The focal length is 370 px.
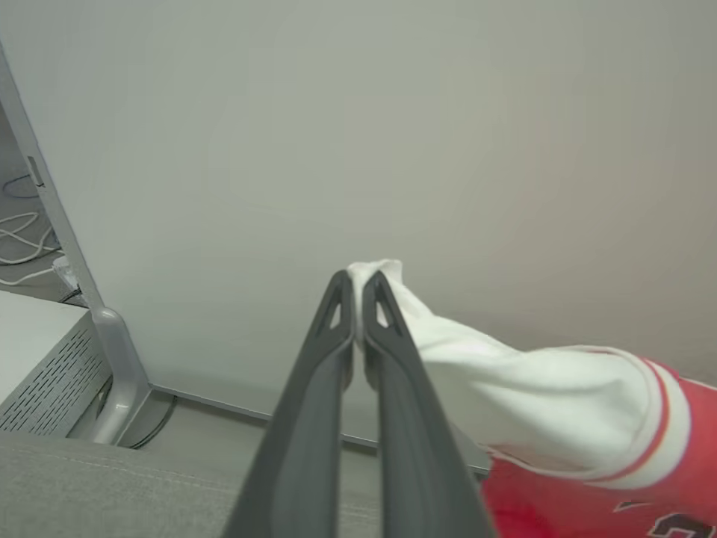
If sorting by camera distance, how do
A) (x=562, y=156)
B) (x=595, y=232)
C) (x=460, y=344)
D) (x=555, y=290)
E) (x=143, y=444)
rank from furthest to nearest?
(x=143, y=444) → (x=555, y=290) → (x=595, y=232) → (x=562, y=156) → (x=460, y=344)

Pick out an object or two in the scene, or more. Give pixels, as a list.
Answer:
- garment [613, 418]

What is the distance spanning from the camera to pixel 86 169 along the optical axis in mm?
330

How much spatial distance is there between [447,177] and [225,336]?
1.037ft

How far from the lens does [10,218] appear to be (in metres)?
0.950

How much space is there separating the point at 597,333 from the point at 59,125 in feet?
1.709

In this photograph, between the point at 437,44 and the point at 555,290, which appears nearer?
the point at 437,44

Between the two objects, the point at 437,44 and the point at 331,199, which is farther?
the point at 331,199

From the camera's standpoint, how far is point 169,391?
1.753 ft

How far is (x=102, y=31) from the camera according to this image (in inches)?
9.89

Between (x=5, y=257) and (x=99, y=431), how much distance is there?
0.652 metres

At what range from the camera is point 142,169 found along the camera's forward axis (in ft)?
1.047

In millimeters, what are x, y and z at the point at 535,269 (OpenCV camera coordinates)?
(146, 0, 305)

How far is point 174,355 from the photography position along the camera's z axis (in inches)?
18.89

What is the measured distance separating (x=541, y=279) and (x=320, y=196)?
19.7 centimetres

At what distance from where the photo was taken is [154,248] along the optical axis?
0.374m

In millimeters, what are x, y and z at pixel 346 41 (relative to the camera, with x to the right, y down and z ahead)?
(-8, -148, 230)

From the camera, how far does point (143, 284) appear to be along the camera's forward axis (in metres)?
0.412
